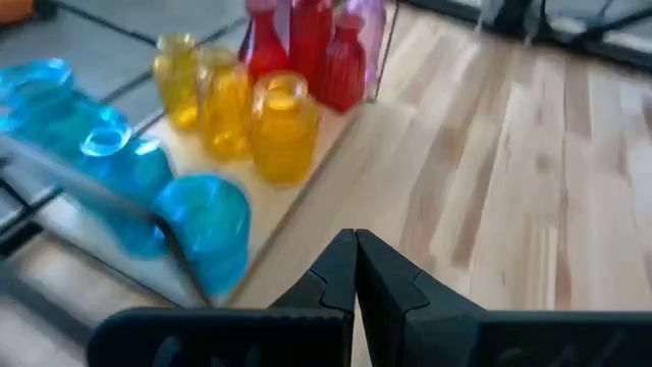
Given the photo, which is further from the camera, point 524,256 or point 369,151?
point 369,151

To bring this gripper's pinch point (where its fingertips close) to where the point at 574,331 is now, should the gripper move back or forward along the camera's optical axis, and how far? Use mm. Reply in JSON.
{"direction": "back", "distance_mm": 74}

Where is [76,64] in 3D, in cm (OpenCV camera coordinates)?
(-149.3, -72.2, 194.1)

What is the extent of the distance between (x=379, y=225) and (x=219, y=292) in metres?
0.190

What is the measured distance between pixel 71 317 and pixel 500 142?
55.0 cm

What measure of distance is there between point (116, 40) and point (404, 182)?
2473mm

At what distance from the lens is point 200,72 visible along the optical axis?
11.57 inches

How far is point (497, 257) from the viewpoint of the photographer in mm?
362

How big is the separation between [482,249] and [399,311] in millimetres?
348

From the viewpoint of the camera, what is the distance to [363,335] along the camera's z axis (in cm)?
29.8

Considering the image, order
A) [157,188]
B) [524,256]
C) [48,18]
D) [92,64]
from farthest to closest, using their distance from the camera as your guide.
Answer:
[48,18]
[92,64]
[524,256]
[157,188]

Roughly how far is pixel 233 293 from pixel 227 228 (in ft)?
0.389

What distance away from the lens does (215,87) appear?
295 mm

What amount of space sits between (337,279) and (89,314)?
0.315 meters

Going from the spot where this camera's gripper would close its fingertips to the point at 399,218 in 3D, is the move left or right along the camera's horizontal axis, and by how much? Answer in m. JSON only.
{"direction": "right", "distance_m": 0.074}

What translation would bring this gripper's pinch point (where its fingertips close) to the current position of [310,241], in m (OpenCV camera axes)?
(-0.029, 0.040, 0.246)

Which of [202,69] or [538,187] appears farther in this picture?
[538,187]

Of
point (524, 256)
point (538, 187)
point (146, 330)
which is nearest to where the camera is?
point (146, 330)

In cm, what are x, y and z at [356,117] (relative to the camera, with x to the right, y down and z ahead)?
(4.2, -10.3, 49.8)

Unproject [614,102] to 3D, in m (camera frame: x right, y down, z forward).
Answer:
(0.518, -0.151, 0.589)

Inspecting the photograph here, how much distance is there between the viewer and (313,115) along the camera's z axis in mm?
298

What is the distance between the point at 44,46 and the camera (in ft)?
6.681

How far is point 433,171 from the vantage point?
439mm

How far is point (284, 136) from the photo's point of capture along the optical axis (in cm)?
28.8

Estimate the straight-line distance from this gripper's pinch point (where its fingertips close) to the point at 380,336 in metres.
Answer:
0.038

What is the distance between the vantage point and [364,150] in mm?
455
